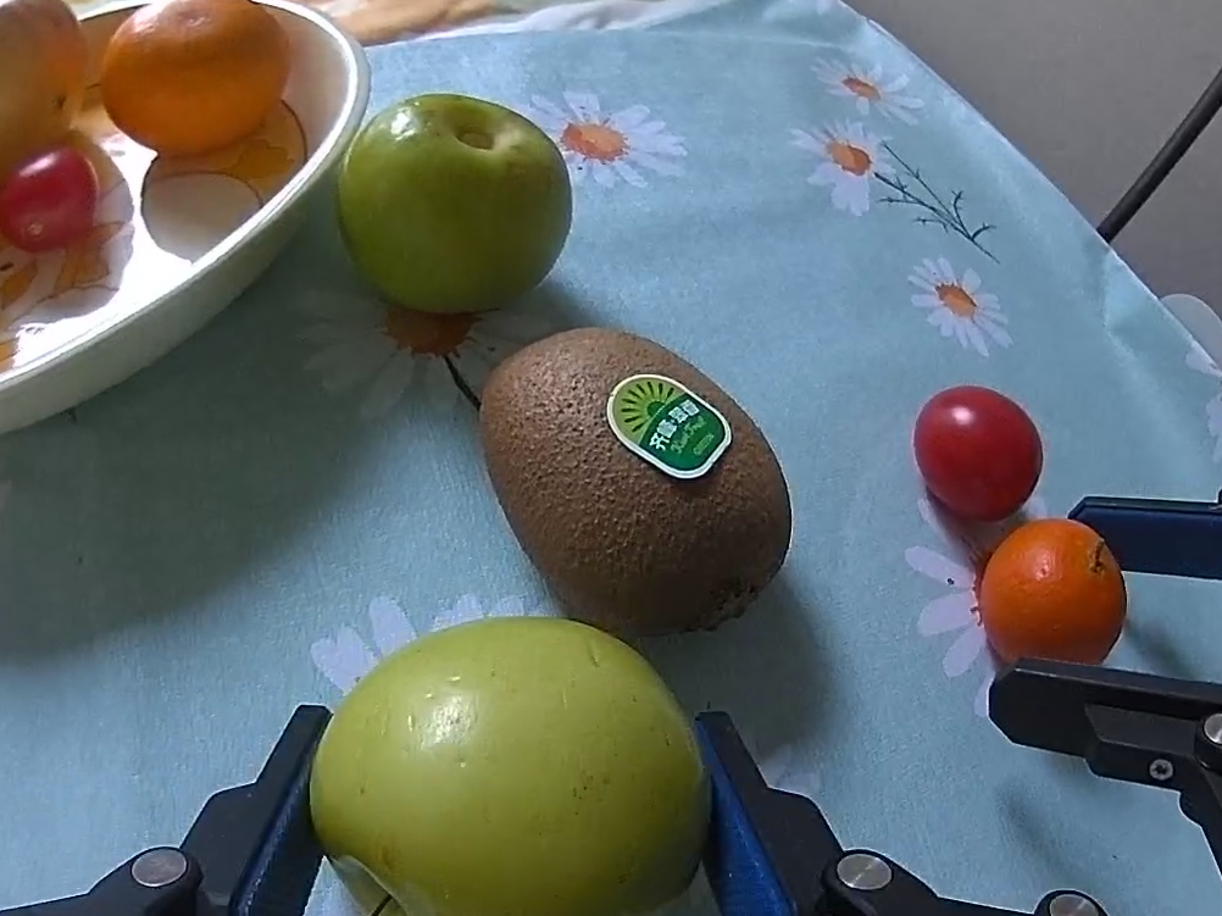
In the camera's view, which way would the small red tomato at x=977, y=444 need to slide to line up with the green apple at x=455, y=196: right or left? Answer in JSON.
=> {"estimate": "left"}
Cutting the photo along a vertical line between the small red tomato at x=977, y=444 and the green apple, which half, left or right, would the green apple end up in? Answer in JSON.
=> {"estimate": "left"}
Taking image rows numbered from the bottom, is the row of the kiwi minus the row of the green apple positive or negative? Answer in JSON.
=> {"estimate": "negative"}
